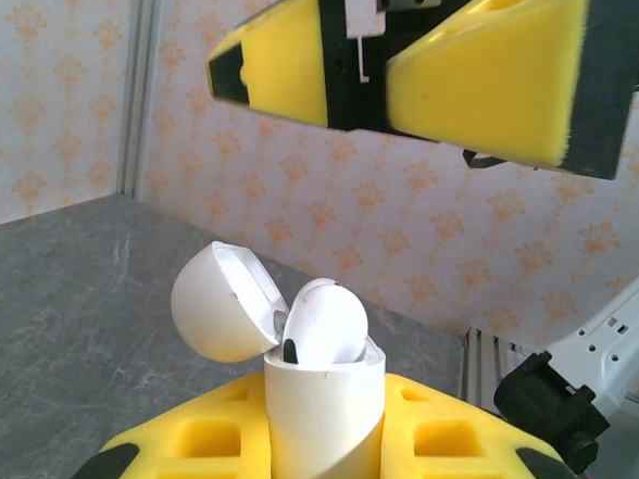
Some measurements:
depth from camera for the spot at (409, 375)
Tell me briefly.
The spot at (409, 375) lies at roughly 57.9 cm from the camera.
depth from camera for the spot at (589, 412)
Tell me briefly.
The spot at (589, 412) lies at roughly 35.9 cm from the camera.
depth from camera for the spot at (22, 199)
Tell me briefly.
The spot at (22, 199) lies at roughly 68.5 cm from the camera.
depth from camera for the spot at (49, 16)
Tell me briefly.
The spot at (49, 16) lies at roughly 62.4 cm from the camera.
depth from camera for the spot at (305, 260)
Tell me briefly.
The spot at (305, 260) lies at roughly 81.2 cm from the camera.
